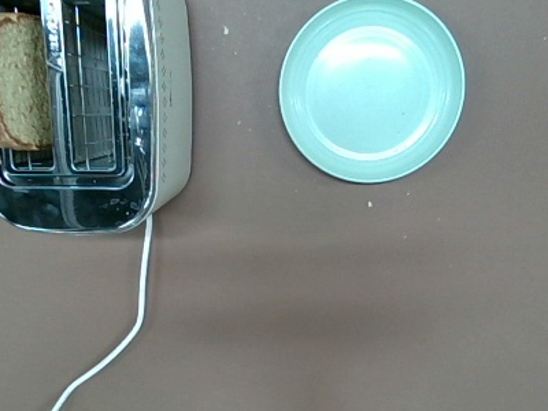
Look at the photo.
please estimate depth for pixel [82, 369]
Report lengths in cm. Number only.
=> 67.2
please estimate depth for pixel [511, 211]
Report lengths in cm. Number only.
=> 62.1
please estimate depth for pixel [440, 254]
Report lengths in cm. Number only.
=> 63.2
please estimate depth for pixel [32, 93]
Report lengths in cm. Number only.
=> 43.1
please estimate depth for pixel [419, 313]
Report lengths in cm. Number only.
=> 64.6
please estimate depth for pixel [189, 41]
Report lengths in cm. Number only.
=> 59.7
